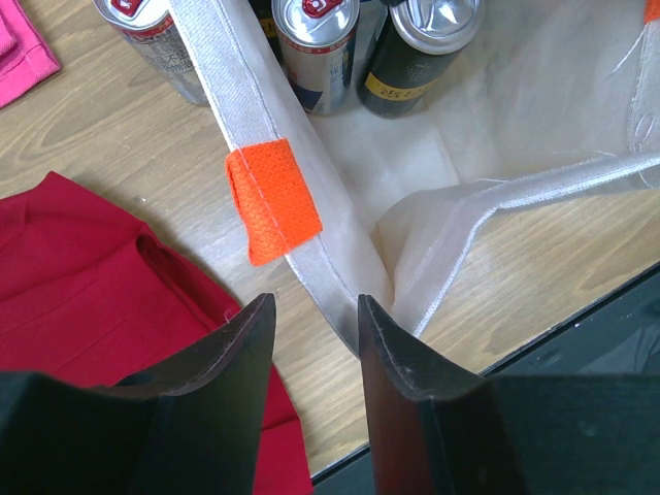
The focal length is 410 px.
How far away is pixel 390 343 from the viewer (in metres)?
0.095

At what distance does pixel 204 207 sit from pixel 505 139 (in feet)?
0.839

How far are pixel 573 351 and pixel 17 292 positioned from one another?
505 millimetres

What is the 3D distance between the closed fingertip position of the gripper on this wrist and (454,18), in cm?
18.0

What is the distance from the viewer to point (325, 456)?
379 mm

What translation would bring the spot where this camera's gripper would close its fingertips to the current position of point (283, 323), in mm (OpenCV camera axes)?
(-39, 47, 224)

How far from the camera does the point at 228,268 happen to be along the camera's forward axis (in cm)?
37.1

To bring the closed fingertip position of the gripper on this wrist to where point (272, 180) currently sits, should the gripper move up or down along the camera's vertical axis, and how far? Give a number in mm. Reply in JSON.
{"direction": "up", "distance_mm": 42}

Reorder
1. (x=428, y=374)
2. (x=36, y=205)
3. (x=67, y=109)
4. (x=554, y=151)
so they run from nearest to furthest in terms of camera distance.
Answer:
(x=428, y=374), (x=554, y=151), (x=36, y=205), (x=67, y=109)

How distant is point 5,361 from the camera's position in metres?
0.332

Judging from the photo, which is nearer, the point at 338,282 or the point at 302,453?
the point at 338,282

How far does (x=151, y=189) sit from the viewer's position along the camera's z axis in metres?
0.367

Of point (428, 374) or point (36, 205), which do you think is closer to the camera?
point (428, 374)

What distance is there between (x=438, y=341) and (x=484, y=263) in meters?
0.084

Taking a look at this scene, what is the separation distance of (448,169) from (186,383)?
0.338 meters

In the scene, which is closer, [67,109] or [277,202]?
[277,202]

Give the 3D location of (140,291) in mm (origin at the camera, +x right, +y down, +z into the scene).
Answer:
(-157, 32, 328)

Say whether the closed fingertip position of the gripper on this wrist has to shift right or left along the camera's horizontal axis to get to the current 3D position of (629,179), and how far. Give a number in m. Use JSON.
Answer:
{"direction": "right", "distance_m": 0.107}

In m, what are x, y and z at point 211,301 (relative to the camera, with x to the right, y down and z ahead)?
(-0.107, 0.043, 0.357)

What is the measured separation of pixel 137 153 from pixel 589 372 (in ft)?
1.544

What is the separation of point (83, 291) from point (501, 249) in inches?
14.47

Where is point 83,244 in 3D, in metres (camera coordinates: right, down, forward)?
(-0.218, -0.007, 0.349)

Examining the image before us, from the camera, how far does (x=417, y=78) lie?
0.266 metres

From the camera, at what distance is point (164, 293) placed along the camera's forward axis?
1.093 feet

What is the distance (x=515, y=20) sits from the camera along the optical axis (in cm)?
23.9

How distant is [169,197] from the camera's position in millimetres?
367

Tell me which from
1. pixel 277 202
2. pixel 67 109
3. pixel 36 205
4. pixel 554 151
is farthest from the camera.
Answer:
pixel 67 109
